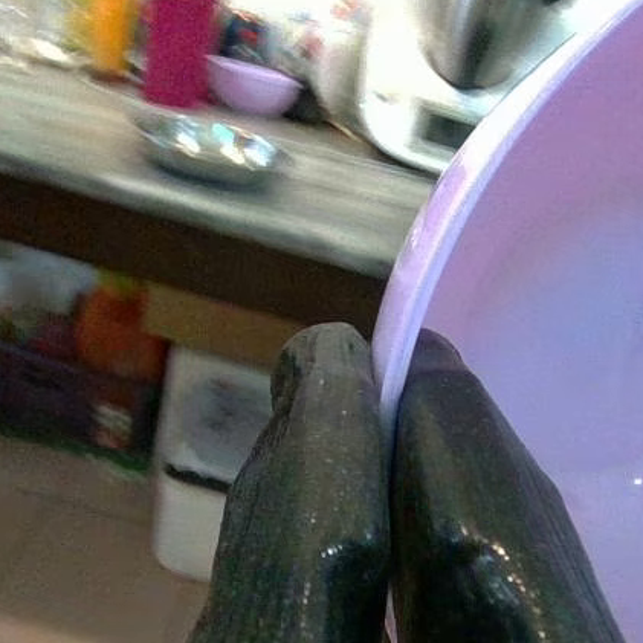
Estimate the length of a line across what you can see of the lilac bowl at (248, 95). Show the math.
Actual size: about 6.9 cm
Endpoints: (244, 112), (255, 66)
Apparent size = sqrt((255 - 244)^2 + (112 - 66)^2) = 47 px
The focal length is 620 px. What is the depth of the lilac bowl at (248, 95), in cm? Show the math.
Depth = focal length * actual size / apparent size = 620 * 6.9 / 47 = 91.0 cm
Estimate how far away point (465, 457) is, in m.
0.064
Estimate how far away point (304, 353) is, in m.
0.080
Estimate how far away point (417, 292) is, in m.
0.075
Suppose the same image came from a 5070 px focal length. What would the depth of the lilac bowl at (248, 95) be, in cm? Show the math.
Depth = focal length * actual size / apparent size = 5070 * 6.9 / 47 = 744.3 cm
